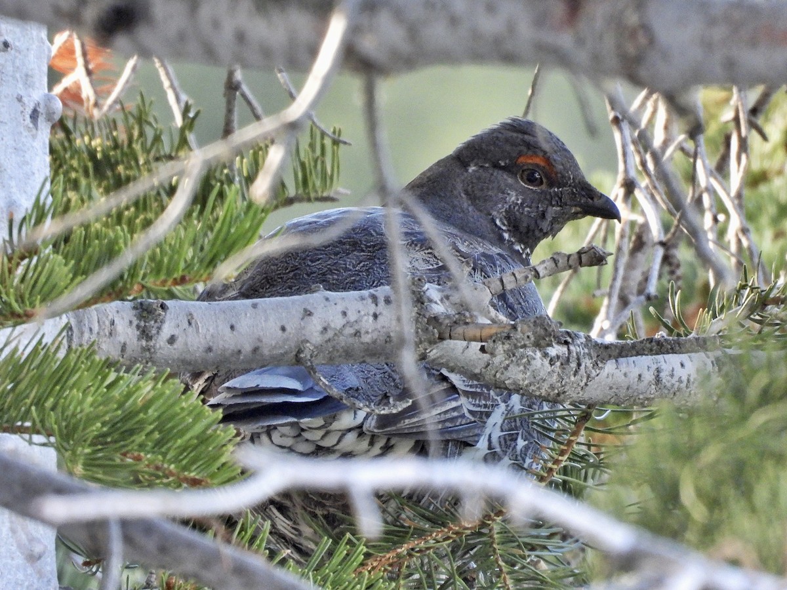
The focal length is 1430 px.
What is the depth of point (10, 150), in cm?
87.4
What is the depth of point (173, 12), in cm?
61.7
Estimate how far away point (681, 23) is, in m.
0.61
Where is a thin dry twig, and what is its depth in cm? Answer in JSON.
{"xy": [395, 248], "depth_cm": 67.7}
